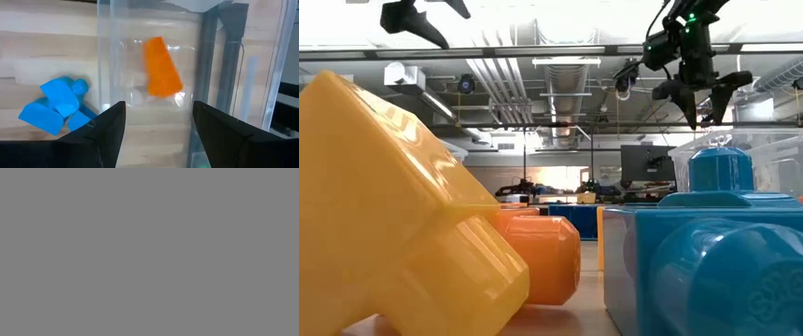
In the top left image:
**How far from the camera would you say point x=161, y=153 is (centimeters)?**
I'd estimate 33.4 cm.

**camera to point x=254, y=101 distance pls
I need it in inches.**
Roughly 13.6 in.

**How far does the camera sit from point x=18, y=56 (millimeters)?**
Close to 248 mm.

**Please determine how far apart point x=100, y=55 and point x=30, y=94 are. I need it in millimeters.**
Around 140 mm.

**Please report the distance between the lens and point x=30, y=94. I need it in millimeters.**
Estimated at 264 mm.

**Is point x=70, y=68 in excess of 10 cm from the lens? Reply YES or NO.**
YES

